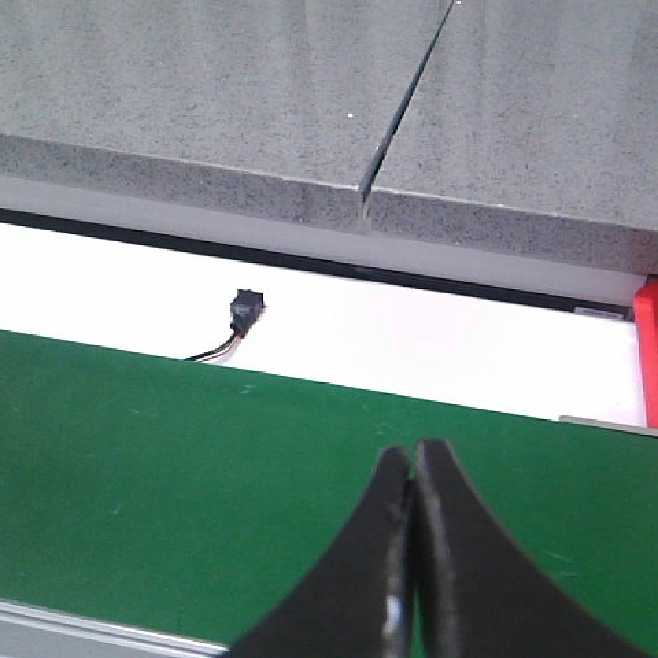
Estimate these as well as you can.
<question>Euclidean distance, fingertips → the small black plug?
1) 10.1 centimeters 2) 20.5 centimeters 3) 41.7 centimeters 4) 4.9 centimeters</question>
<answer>3</answer>
